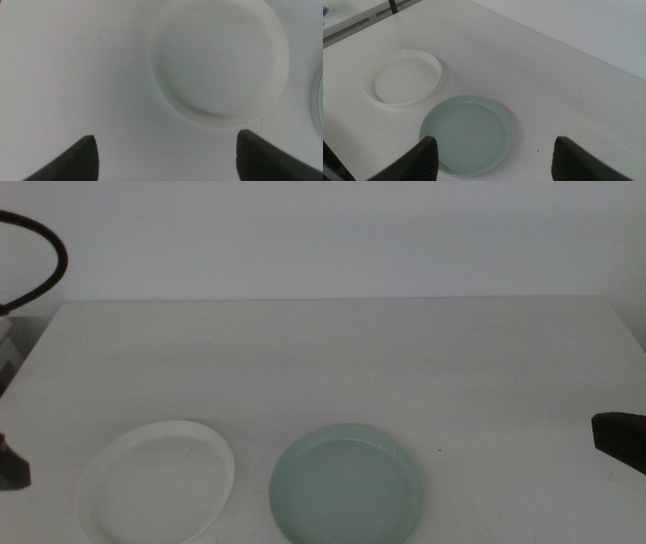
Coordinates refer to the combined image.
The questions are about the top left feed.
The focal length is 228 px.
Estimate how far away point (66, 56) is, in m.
0.279
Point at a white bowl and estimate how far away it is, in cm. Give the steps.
Pixel: (220, 60)
Opposite edges: (151, 63), (289, 63)
Span in the image = 289 - 151 = 138 px
Real span ~ 19.0 cm
Depth = focal length * real span / span in the image = 228 * 19.0 / 138 = 31.4 cm
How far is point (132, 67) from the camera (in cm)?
28.8
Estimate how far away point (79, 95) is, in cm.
27.7
